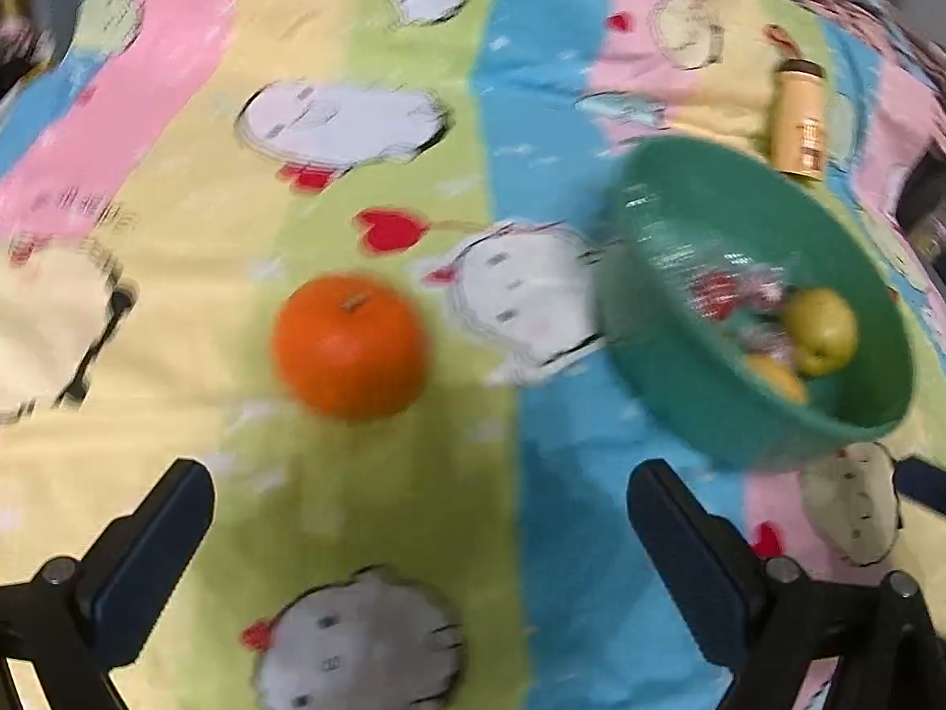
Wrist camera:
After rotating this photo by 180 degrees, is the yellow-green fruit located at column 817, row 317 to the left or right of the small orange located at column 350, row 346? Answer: left
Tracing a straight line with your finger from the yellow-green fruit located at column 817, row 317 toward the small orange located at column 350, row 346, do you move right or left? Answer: left
